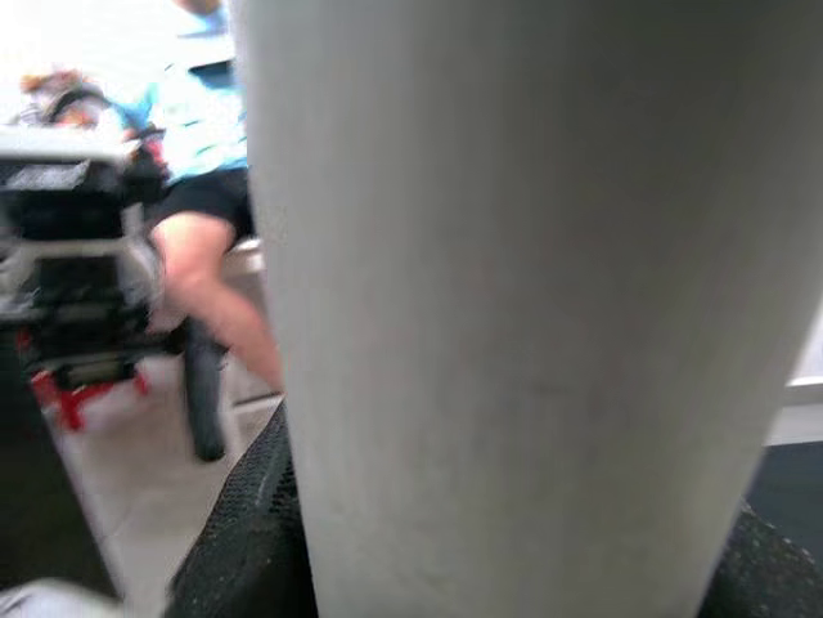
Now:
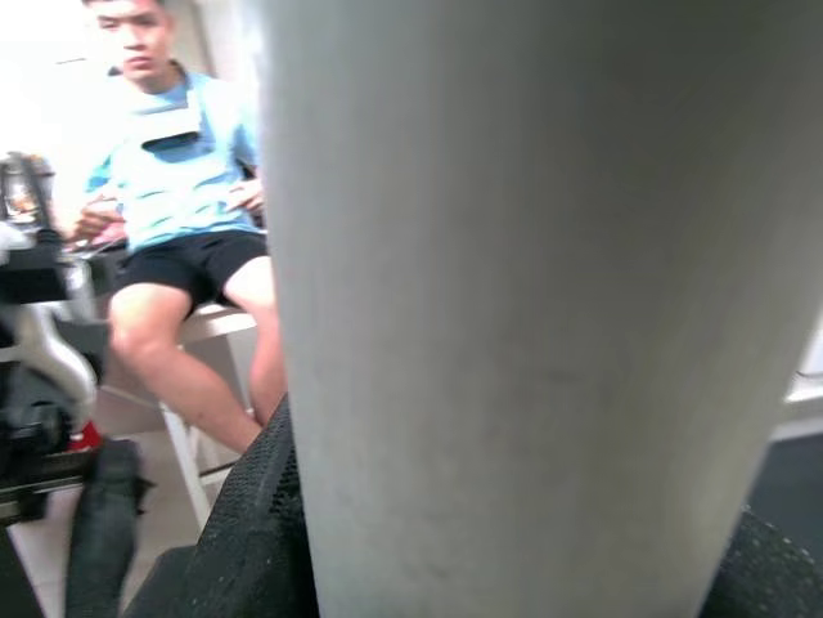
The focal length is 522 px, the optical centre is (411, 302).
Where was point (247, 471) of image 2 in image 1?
on the gripper
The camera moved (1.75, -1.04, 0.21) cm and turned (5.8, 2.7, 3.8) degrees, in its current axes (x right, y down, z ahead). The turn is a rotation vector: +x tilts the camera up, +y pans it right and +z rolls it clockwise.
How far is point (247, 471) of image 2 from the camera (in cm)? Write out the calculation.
Same point in image 1: it moves with the camera, so can't triangulate
Estimated depth ≈ 6.9 cm
